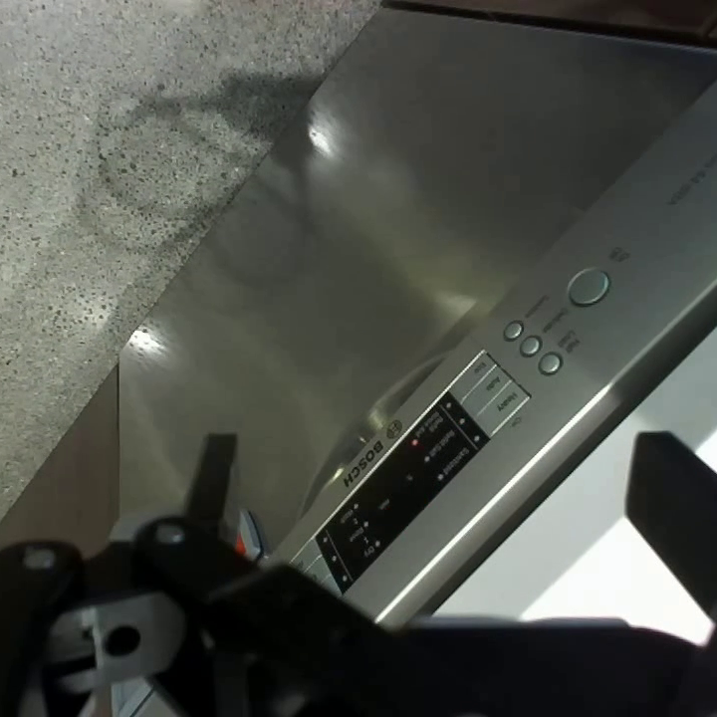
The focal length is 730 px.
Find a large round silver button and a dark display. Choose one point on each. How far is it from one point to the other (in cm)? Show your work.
Large round silver button: at (591, 285), depth ≈ 37.2 cm
Dark display: at (444, 439), depth ≈ 39.6 cm
Gap in the image plane ≈ 10.7 cm
Depth gap = 39.6 − 37.2 = 2.4 cm
Straight-line distance = √(gap in the image plane² + depth gap²) = √(10.7² + 2.4²) = 11.0 cm
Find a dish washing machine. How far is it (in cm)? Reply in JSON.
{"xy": [529, 195], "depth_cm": 47.5}
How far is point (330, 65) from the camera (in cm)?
102.3
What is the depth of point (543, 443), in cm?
35.4
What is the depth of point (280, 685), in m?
0.092
